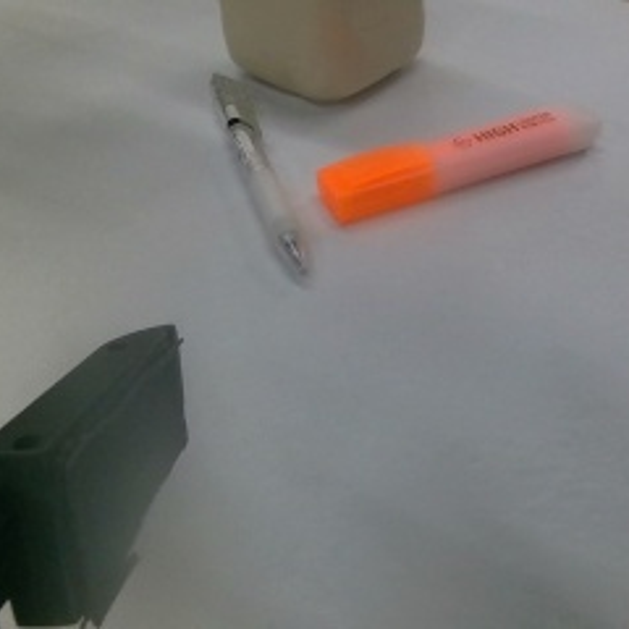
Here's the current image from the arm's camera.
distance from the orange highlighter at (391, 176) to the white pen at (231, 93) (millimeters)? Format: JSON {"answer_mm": 104}
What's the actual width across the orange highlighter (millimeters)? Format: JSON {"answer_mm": 21}
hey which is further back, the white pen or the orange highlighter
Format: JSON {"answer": "white pen"}
